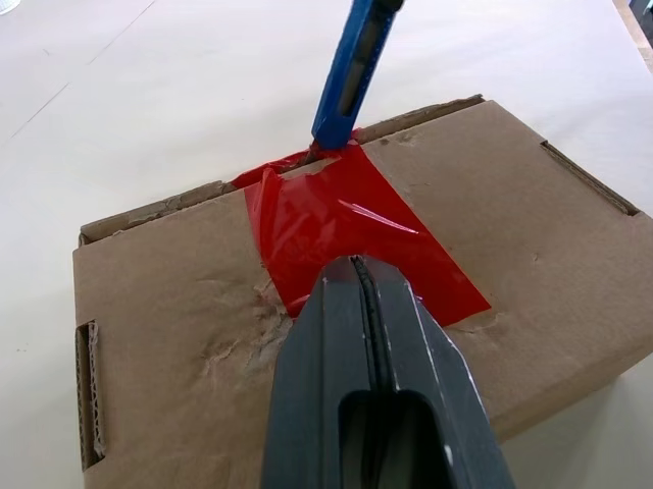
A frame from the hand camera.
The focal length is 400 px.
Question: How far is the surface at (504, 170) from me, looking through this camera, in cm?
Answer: Approx. 12.9 centimetres

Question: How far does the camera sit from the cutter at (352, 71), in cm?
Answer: Approx. 12.2 centimetres

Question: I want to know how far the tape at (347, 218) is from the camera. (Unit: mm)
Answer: Approx. 116 millimetres

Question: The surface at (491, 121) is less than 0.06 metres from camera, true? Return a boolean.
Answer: False

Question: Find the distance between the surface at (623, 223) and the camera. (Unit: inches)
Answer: Approx. 4.4 inches

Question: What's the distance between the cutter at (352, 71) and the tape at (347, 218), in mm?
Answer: Approx. 46 millimetres

